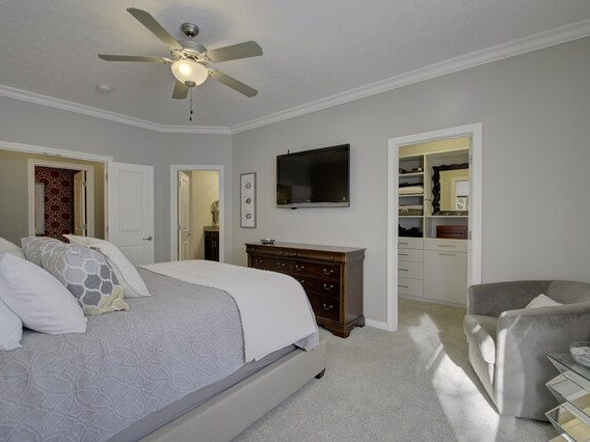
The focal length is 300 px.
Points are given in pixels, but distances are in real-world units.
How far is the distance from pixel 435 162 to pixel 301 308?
11.7 feet

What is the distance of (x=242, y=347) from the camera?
1.64m

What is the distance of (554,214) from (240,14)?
2.78 meters

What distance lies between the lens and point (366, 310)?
3.43 meters

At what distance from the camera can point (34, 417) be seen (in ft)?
3.06

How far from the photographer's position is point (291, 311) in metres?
2.00

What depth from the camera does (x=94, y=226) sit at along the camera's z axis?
5.09 metres

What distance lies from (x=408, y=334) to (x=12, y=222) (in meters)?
5.43

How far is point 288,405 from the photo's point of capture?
195cm

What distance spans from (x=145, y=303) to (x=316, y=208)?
8.38ft

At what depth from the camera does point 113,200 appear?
3.94 m

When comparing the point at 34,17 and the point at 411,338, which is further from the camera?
the point at 411,338

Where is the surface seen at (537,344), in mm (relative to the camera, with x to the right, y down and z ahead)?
(1374, 705, 1760)

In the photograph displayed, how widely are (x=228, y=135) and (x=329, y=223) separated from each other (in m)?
2.29

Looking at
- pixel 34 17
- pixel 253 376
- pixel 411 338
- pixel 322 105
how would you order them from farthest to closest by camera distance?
pixel 322 105
pixel 411 338
pixel 34 17
pixel 253 376

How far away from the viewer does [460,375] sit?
2331 mm

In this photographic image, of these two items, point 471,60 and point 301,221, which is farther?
point 301,221

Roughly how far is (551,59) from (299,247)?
270 cm

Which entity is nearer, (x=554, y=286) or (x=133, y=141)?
(x=554, y=286)

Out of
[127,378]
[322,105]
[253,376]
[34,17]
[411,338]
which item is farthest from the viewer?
[322,105]

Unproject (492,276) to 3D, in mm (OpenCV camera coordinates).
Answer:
(1703, 480, 2665)

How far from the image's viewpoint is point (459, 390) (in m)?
2.13

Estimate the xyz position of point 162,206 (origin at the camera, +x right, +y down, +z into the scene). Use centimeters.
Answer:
(-202, -21, 458)
